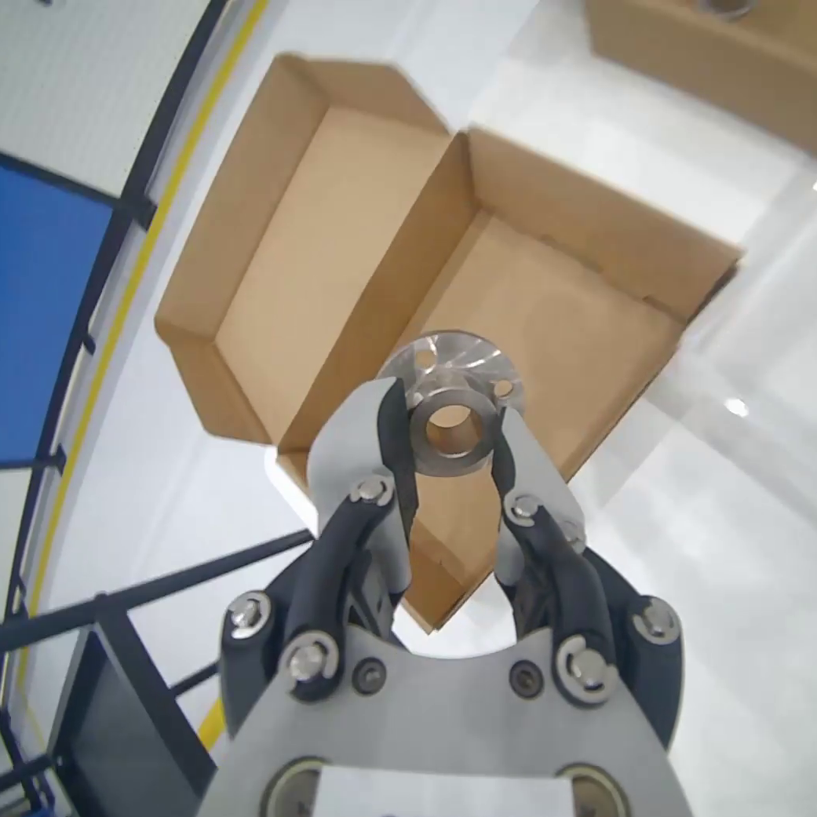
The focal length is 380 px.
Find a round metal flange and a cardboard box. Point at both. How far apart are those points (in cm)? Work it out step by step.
Round metal flange: at (457, 378), depth ≈ 13.4 cm
Cardboard box: at (352, 228), depth ≈ 32.4 cm
Difference in the image plane ≈ 16.7 cm
Depth difference = 32.4 - 13.4 = 19.0 cm
Straight-line distance = √(difference in the image plane² + depth difference²) = √(16.7² + 19.0²) = 25.3 cm
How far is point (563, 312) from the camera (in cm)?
29.7
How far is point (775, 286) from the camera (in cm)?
23.6
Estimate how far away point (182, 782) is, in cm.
30.2
